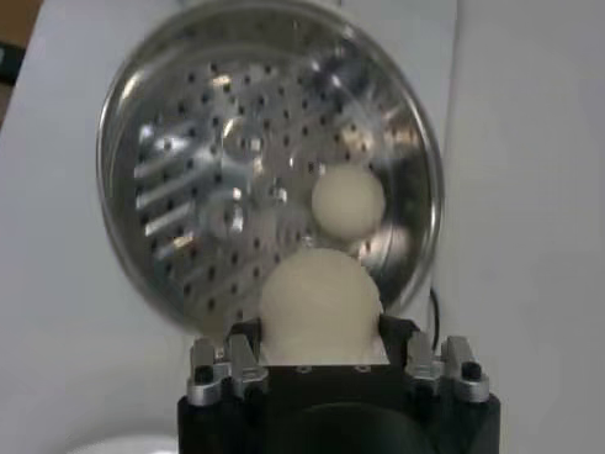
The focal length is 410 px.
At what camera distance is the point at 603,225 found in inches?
30.79

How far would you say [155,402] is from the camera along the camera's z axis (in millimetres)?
460

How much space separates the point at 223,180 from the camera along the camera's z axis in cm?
37.6

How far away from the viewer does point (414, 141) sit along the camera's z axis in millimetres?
391

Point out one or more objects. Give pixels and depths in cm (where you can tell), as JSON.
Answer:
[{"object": "held baozi", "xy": [320, 304]}, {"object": "perforated tray", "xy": [203, 185], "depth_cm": 36.8}]

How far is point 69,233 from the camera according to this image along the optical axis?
1.485 feet

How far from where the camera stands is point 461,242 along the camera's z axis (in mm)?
650

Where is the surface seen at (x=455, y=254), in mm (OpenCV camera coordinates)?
(245, 45, 647)

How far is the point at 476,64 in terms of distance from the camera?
2.292ft

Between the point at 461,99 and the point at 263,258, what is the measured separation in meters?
0.49

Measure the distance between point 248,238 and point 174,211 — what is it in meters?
0.07

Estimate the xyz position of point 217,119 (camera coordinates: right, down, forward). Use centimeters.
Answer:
(-7.9, -10.0, 38.1)

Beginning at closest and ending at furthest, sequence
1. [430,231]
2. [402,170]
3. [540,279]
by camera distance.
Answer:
[430,231] < [402,170] < [540,279]

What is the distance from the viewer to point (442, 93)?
2.267 feet

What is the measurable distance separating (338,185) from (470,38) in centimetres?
50.7

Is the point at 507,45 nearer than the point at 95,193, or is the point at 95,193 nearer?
the point at 95,193

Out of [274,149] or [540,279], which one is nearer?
[274,149]

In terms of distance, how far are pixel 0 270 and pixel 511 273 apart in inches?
28.68
